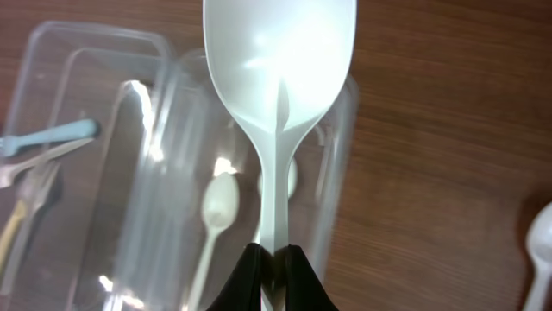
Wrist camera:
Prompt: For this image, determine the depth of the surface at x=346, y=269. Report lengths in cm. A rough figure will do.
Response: Around 27cm.

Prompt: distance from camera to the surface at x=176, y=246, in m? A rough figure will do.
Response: Estimated at 0.30m.

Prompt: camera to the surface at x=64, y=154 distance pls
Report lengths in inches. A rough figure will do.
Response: I'd estimate 13in.

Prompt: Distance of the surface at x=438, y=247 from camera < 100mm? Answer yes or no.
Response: no

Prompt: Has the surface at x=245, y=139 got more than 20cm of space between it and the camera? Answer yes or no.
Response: yes

